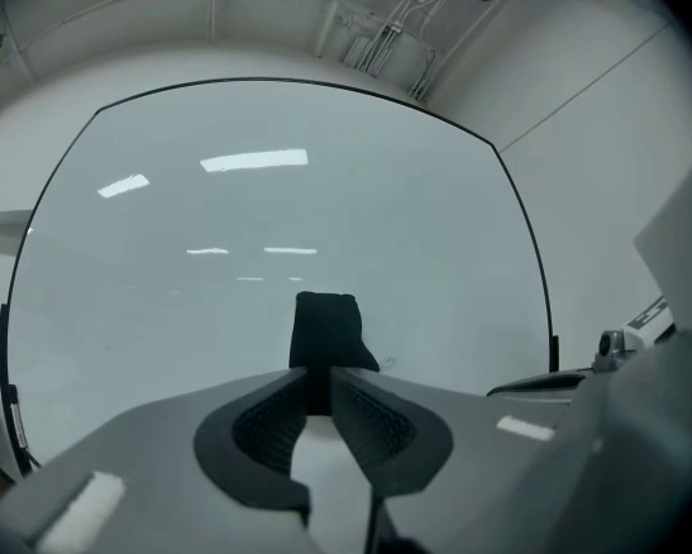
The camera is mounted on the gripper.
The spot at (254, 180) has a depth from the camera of 21.9 cm.
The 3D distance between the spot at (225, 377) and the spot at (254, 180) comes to 24.0 cm.
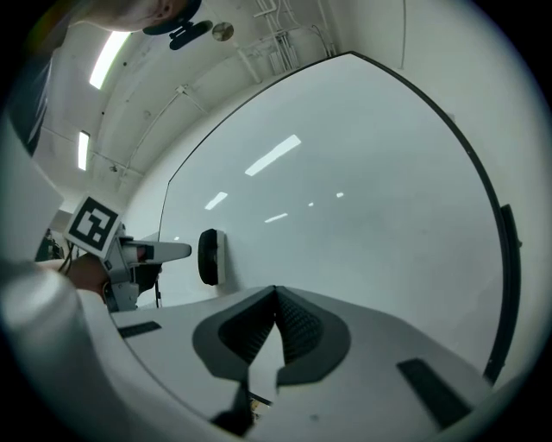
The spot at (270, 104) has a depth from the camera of 30.6 cm.
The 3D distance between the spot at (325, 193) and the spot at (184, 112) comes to 235.6 cm.
